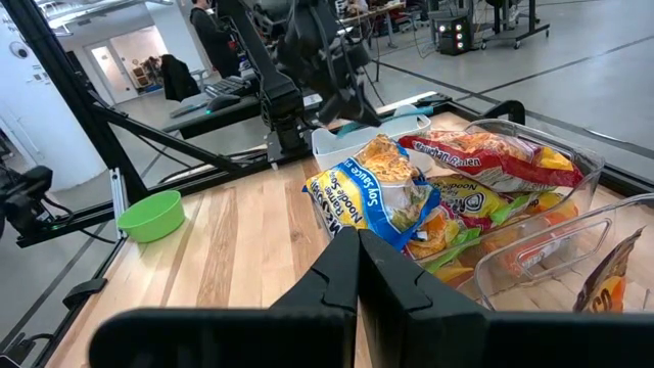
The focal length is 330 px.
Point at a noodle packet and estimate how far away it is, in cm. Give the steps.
Location: (514, 165)
Edge pixels: (485, 184), (495, 134)
Size in the image = sqrt((495 - 485)**2 + (184 - 134)**2) = 51 px
Physical size ~ 4.4 cm
Depth = focal length * physical size / size in the image = 330 * 4.4 / 51 = 28.5 cm
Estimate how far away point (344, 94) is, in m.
0.489
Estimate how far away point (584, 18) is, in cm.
454.3
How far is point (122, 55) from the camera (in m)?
4.635
